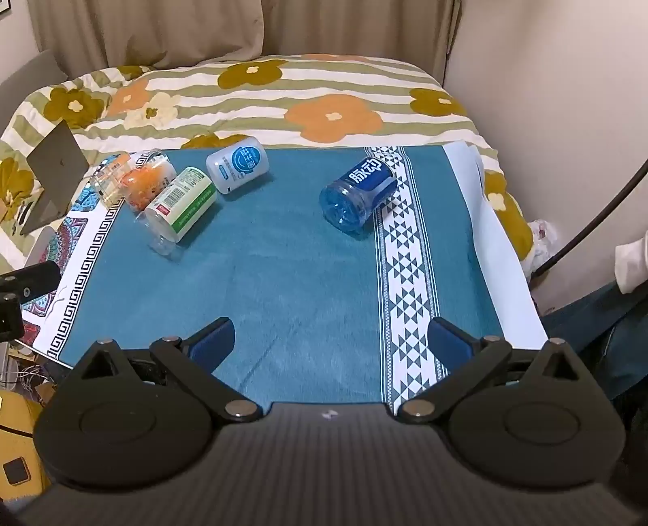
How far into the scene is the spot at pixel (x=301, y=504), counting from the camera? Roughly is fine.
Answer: Around 33 mm.
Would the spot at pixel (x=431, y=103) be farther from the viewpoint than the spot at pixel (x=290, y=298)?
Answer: Yes.
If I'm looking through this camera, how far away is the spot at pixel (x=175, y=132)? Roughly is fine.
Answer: Around 828 mm.
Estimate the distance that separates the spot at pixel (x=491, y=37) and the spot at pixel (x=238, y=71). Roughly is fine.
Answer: Around 994 mm.
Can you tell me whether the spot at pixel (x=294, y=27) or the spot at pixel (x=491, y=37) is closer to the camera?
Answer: The spot at pixel (x=491, y=37).
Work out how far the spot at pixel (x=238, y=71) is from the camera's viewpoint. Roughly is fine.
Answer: Around 1008 mm.
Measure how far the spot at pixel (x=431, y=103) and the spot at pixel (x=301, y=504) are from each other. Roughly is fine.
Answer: Around 1095 mm.
